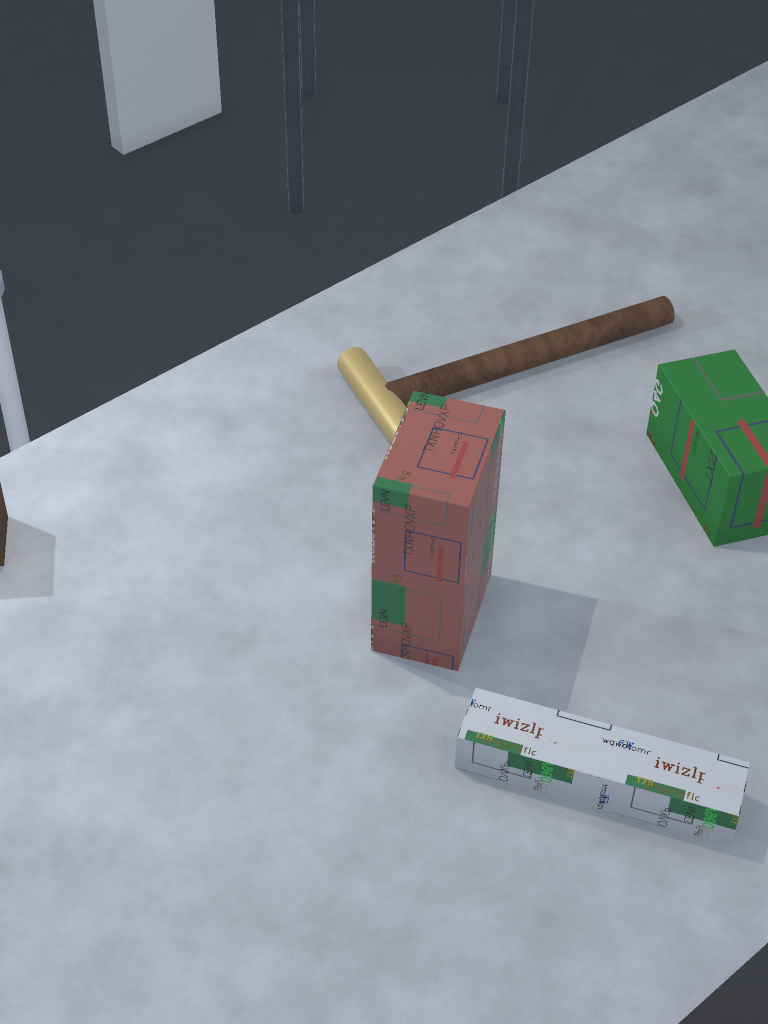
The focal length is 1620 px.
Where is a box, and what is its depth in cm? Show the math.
Position in the image: (714, 442)
Edges: (707, 355), (707, 534)
Span in the image = 534 - 355 = 179 px
Actual span ≈ 14.1 cm
Depth = focal length * actual span / span in the image = 1620 * 14.1 / 179 = 127.6 cm
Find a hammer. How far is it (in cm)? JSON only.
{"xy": [493, 361], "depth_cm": 132.4}
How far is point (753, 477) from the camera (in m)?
1.169
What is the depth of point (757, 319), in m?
1.402
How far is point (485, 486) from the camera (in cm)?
105.8
